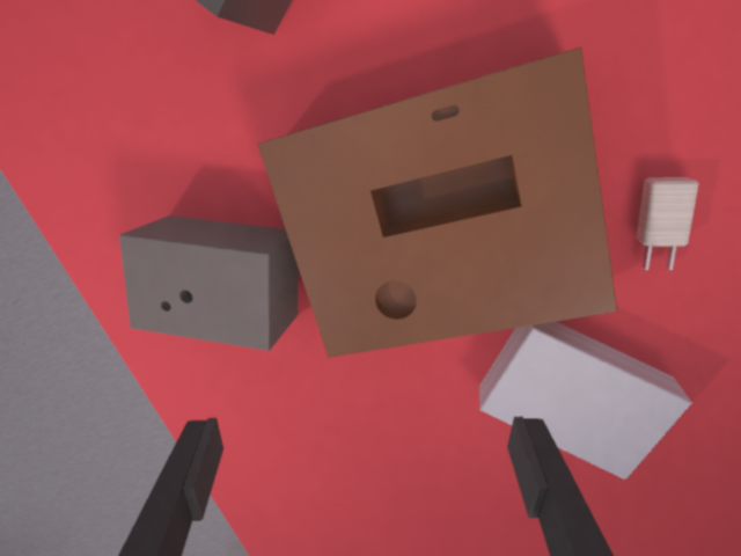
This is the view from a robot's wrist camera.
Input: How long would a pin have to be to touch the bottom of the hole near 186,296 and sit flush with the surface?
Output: ~0.9 cm
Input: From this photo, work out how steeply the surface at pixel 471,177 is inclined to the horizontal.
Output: ~0 degrees
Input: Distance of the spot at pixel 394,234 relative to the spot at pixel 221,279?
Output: ~10.7 cm
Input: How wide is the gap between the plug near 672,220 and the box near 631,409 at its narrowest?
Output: ~5.6 cm
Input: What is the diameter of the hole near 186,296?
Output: ~0.9 cm
